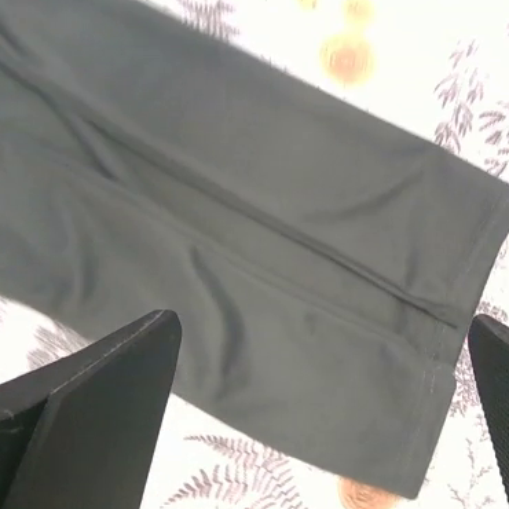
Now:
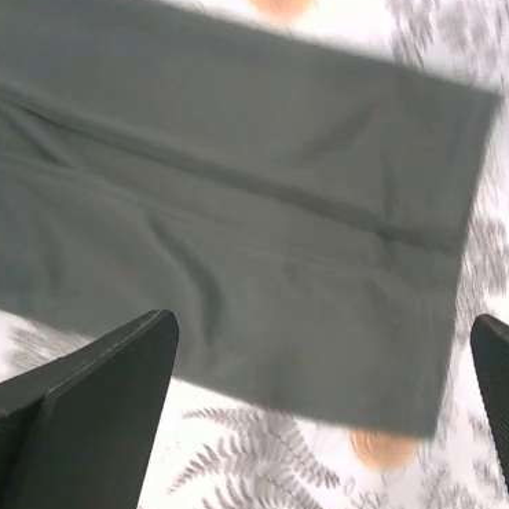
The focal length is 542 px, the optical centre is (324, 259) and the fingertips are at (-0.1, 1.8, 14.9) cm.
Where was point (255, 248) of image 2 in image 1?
[282, 292]
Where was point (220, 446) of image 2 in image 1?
[215, 472]
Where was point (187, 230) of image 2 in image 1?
[222, 264]
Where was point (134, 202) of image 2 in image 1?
[175, 228]
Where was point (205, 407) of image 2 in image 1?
[207, 434]
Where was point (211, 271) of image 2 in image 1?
[238, 307]
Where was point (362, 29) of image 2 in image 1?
[410, 106]
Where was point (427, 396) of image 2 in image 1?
[416, 460]
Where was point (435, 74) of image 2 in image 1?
[468, 160]
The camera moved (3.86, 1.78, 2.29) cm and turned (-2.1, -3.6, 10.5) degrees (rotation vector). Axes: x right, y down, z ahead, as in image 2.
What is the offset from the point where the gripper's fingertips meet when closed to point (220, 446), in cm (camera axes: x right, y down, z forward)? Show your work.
In image 1: (215, 472)
Lens distortion: small
Corrected for the turn = (215, 472) rotated by (2.1, 3.6, -10.5) degrees = (289, 461)
Shift in x = 289 - 220 = 69 px
Pixels from centre = 289 - 324 = -35 px
Depth = (focal length * move right - pixels from centre * move ahead) / shift = (542 * 3.86 - (-35) * 2.29) / 69 = (2092.12 - (-80.15)) / 69 = 2172.27 / 69 = 31.5 cm
Right of the camera = (x - centre x) * depth / focal length = (220 - 324) * 31.5 / 542 = -6.0 cm
Down from the camera = (y - centre y) * depth / focal length = (446 - 259) * 31.5 / 542 = 10.9 cm
From the fingertips = (right, down, depth) - fingertips = (-6.0, 10.9, 31.5) - (-0.1, 1.8, 14.9) = (-5.9, 9.1, 16.6) cm
Between the fingers? no
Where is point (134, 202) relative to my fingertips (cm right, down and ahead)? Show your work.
In image 1: (175, 228)
Lens distortion: small
Corrected for the turn = (175, 228) rotated by (2.1, 3.6, -10.5) degrees = (206, 233)
Shift in x = 206 - 134 = 72 px
Pixels from centre = 206 - 324 = -118 px
Depth = (focal length * move right - pixels from centre * move ahead) / shift = (542 * 3.86 - (-118) * 2.29) / 72 = (2092.12 - (-270.22)) / 72 = 2362.34 / 72 = 32.8 cm
Right of the camera = (x - centre x) * depth / focal length = (134 - 324) * 32.8 / 542 = -11.5 cm
Down from the camera = (y - centre y) * depth / focal length = (202 - 259) * 32.8 / 542 = -3.4 cm
From the fingertips = (right, down, depth) - fingertips = (-11.5, -3.4, 32.8) - (-0.1, 1.8, 14.9) = (-11.4, -5.2, 17.9) cm
Between the fingers? no
